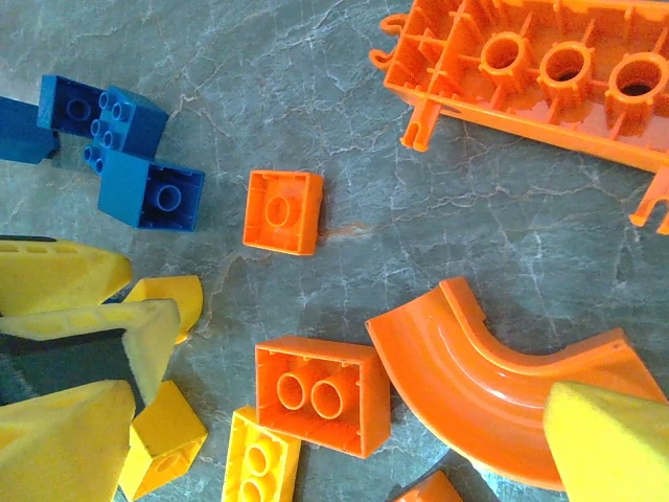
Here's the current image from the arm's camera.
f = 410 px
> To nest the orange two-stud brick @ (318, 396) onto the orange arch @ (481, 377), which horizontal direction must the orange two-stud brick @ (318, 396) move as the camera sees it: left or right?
Right
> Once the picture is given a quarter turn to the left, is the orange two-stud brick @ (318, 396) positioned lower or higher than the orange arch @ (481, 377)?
Lower
